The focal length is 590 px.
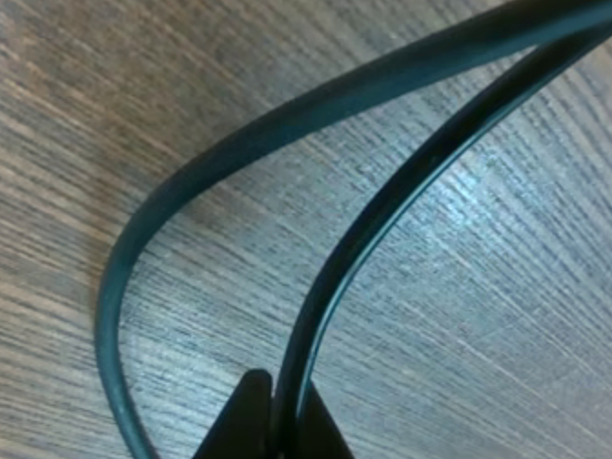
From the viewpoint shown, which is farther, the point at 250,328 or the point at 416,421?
the point at 416,421

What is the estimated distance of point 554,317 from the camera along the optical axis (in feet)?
0.48

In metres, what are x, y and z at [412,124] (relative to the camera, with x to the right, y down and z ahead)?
(0.018, -0.018, 0.102)

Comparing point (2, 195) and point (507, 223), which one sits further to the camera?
point (507, 223)

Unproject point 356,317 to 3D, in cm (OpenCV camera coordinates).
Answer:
(1.0, 1.8, 12.6)

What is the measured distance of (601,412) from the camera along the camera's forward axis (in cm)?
18.4

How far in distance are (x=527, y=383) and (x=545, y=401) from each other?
0.01 metres

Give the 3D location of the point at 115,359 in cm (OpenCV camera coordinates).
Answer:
(-3.6, 2.4, 11.1)

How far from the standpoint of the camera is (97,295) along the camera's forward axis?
10.2cm

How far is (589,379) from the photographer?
17.0 cm

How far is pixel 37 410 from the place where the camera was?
4.49 inches

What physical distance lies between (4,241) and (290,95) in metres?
0.05

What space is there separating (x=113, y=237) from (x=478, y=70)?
6.7cm

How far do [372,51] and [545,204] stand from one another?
2.17 inches

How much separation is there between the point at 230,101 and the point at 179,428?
0.250 feet

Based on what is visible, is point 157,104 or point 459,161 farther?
point 459,161

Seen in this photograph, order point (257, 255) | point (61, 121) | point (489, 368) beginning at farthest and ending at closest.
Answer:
point (489, 368), point (257, 255), point (61, 121)

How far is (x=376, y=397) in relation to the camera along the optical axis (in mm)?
145

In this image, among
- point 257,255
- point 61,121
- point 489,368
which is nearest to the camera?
point 61,121

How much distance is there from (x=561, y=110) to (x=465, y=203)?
24mm

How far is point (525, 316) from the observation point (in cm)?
14.4

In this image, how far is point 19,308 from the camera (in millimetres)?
99

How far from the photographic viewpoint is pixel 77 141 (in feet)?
0.28
